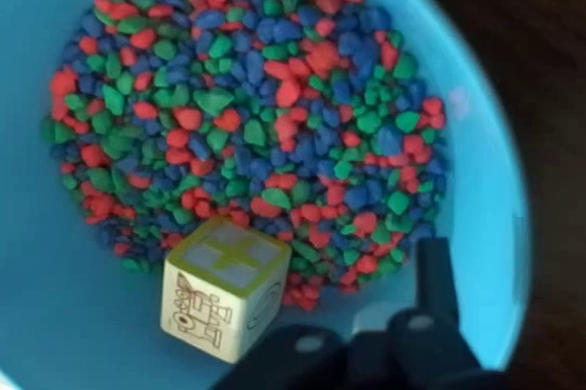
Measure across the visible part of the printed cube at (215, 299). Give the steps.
True size ≈ 4.1 cm
Edge pixels: (195, 348), (246, 229)
Apparent size = √((246 - 195)² + (348 - 229)²) = 129 px
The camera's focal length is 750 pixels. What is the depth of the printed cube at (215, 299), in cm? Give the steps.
Depth = focal length · true size / apparent size = 750 · 4.1 / 129 = 23.8 cm
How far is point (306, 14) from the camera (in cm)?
20.6
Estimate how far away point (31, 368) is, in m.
0.226
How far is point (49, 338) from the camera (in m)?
0.234
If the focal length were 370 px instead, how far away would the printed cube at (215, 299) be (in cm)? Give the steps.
Depth = focal length · true size / apparent size = 370 · 4.1 / 129 = 11.8 cm
